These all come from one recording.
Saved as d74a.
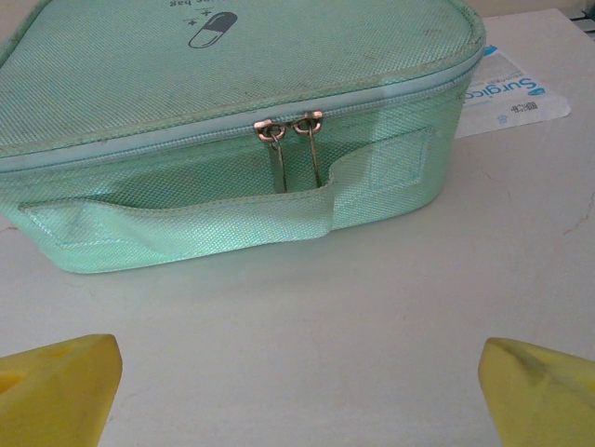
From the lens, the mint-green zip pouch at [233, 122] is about 0.141 m away.
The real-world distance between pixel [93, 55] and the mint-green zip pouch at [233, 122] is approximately 0.116 m.
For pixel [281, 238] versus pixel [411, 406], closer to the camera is pixel [411, 406].
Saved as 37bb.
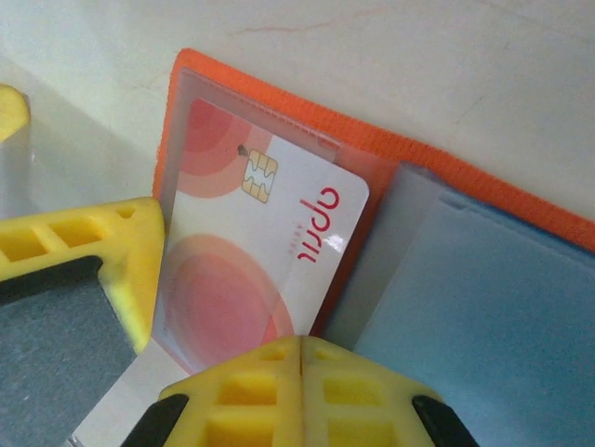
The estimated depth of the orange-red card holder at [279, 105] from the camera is 0.093 m.
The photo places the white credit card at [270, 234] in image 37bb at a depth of 0.099 m.
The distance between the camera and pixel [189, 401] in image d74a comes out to 0.158 m.
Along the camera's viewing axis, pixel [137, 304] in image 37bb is 0.089 m out.
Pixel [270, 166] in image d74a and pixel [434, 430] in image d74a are 0.124 m apart.
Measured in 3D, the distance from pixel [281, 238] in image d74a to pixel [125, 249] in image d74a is 0.084 m.
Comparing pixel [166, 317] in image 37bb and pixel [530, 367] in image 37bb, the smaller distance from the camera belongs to pixel [530, 367] in image 37bb.
